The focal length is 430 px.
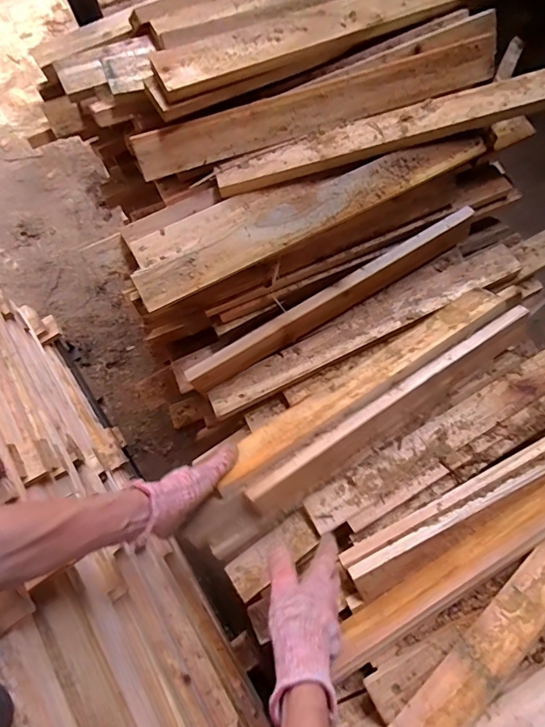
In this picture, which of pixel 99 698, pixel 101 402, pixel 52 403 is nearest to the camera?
pixel 99 698

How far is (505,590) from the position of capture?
52.2cm

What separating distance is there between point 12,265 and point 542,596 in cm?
141.2

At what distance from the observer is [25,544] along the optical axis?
36.4cm

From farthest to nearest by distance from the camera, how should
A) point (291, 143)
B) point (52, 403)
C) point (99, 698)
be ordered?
point (52, 403), point (291, 143), point (99, 698)

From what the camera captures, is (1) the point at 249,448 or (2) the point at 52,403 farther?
(2) the point at 52,403

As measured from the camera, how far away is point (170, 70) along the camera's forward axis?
497 mm

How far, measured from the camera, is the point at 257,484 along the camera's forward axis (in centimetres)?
56.2

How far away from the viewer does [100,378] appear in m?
1.173

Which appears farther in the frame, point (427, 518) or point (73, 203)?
point (73, 203)

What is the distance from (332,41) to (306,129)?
11.0cm

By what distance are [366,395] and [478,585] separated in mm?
277

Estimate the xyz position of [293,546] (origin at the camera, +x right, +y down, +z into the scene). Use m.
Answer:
(0.029, 0.250, 0.593)

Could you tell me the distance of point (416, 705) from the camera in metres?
0.471

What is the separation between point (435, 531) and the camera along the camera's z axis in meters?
0.568

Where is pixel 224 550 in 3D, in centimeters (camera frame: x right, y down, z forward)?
(-6.3, 24.8, 57.6)

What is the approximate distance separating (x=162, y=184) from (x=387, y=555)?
58.2cm

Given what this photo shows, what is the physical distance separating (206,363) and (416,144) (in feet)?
1.343

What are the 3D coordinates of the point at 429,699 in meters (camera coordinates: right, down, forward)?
(0.171, 0.364, 0.471)

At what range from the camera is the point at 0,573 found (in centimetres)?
34.9

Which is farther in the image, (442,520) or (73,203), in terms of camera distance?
(73,203)

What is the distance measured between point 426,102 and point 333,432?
1.495 ft

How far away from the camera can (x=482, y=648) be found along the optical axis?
48.7 cm
